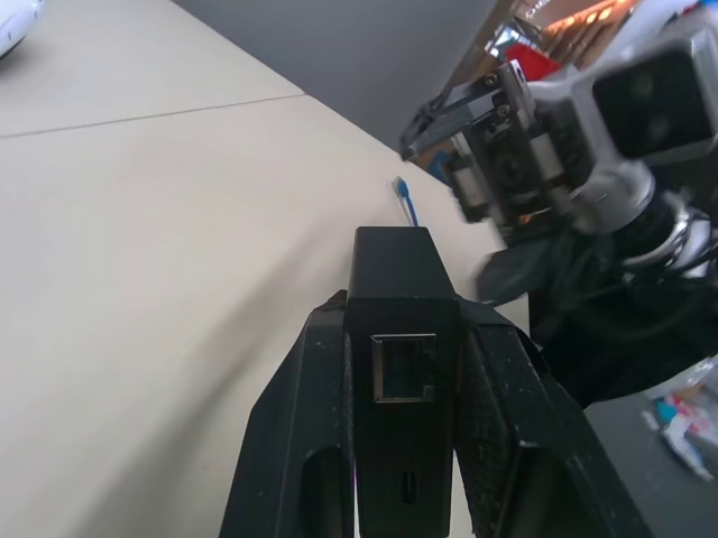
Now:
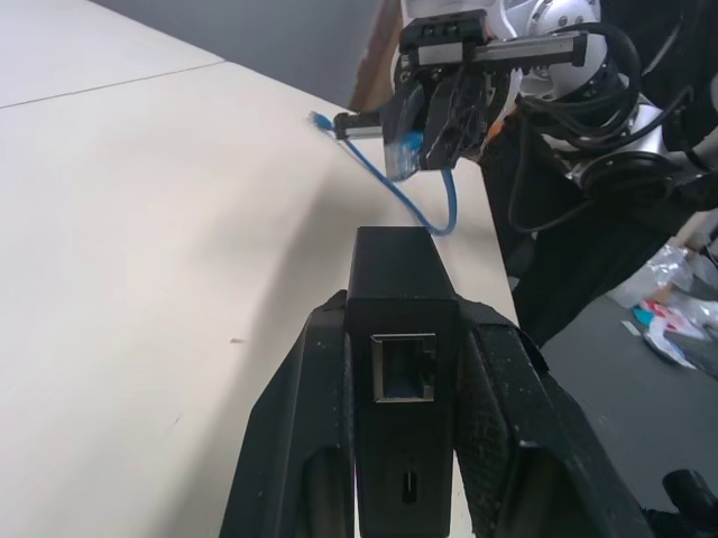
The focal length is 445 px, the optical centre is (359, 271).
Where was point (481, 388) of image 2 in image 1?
on the gripper
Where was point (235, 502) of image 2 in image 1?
on the gripper
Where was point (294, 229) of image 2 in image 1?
[344, 284]
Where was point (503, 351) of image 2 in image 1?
on the gripper
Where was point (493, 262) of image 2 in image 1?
hidden
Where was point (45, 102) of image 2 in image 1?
[143, 119]
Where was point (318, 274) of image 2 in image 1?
hidden
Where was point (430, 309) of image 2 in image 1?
on the gripper
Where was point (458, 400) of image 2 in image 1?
on the gripper
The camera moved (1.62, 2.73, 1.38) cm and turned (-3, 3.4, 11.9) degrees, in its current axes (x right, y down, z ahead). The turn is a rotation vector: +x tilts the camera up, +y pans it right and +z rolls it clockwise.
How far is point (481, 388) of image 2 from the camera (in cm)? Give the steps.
Same point in image 1: it moves with the camera, so can't triangulate
Depth by eye ≈ 6.5 cm
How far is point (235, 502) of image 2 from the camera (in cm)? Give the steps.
Same point in image 1: it moves with the camera, so can't triangulate
Depth by eye ≈ 5.5 cm
